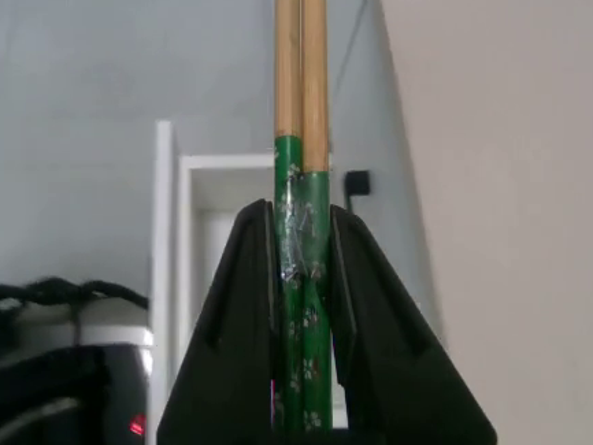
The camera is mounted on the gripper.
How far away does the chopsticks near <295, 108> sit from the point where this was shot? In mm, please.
122 mm

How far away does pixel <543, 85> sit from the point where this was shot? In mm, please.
330 mm

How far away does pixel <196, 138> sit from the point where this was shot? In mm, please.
1161 mm

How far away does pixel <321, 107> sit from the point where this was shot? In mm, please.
123 mm

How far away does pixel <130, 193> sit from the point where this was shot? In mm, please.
1103 mm

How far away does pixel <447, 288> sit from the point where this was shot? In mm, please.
255 mm

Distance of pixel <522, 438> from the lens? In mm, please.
234 mm

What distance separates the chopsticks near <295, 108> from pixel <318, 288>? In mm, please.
48 mm

